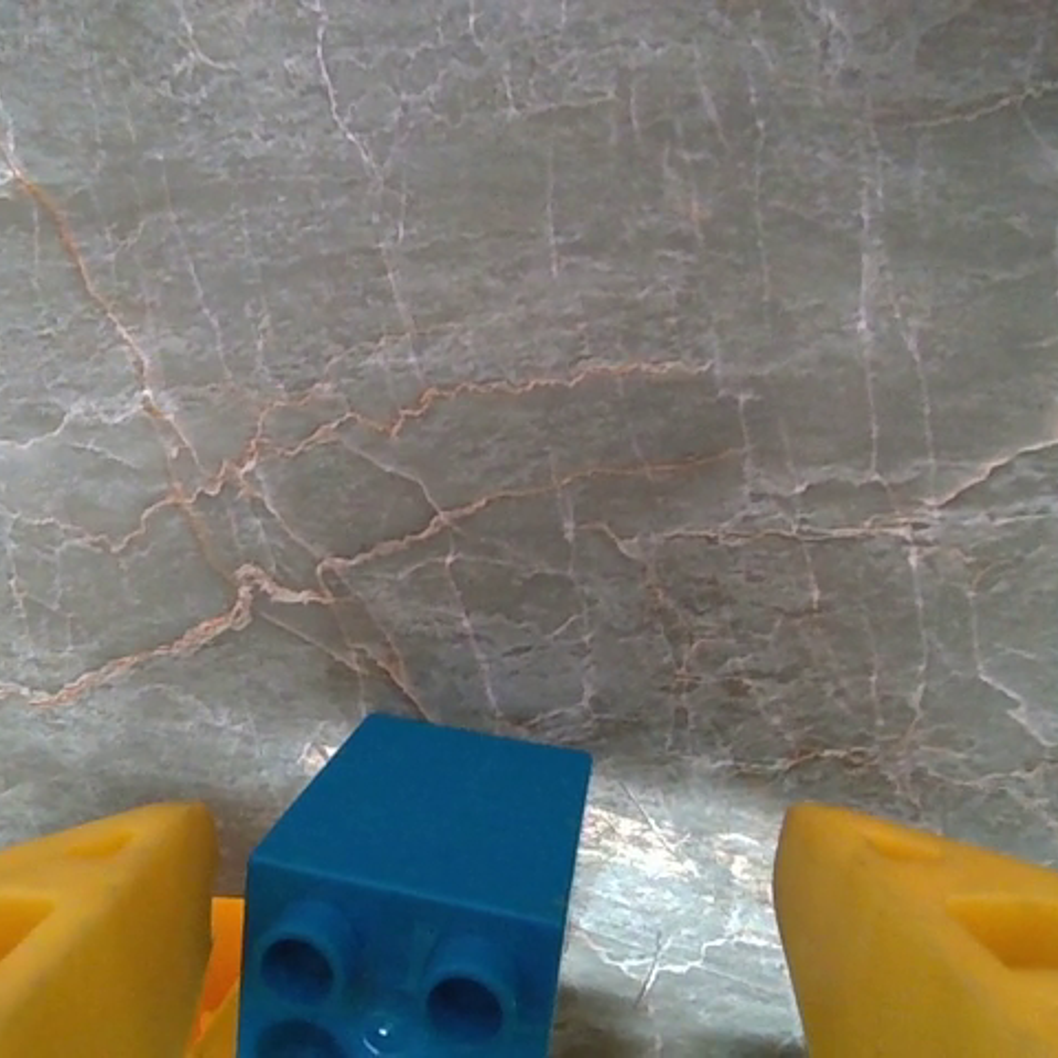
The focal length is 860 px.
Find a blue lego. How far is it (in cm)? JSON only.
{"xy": [422, 882], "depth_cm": 8.2}
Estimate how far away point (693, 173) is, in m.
0.102
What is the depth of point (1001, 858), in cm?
7.7
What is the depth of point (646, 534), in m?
0.110
